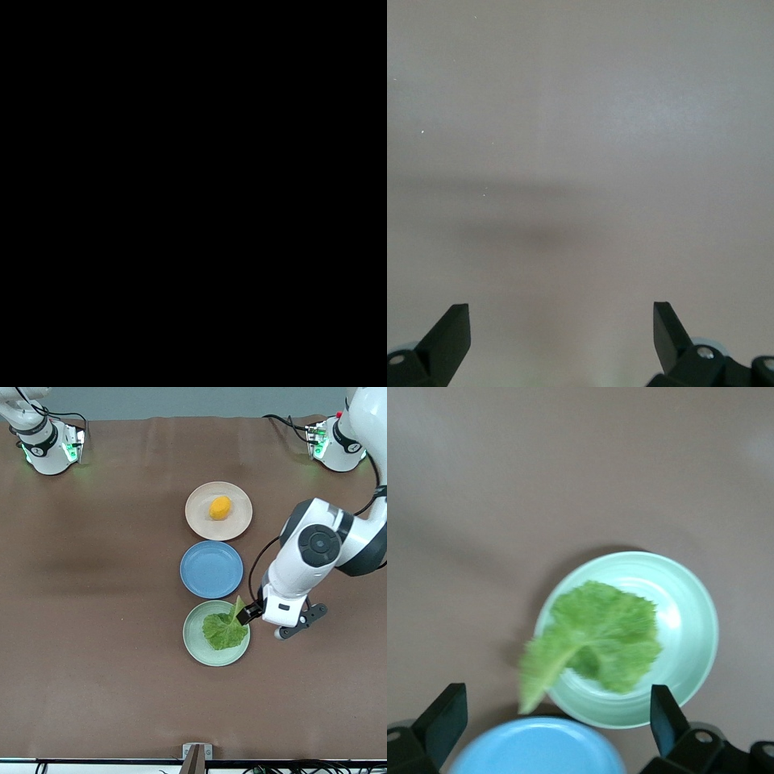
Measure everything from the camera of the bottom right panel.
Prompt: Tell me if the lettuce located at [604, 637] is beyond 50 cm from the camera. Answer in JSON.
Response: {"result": false}

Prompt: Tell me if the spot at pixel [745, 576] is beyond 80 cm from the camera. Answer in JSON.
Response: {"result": false}

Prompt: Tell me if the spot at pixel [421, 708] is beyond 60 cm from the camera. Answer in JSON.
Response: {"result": false}

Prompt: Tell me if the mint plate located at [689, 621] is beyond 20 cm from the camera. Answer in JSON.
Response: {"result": true}

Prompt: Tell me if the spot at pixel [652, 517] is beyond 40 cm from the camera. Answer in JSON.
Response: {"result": false}

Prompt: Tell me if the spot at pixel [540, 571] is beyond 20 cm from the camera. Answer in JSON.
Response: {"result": true}

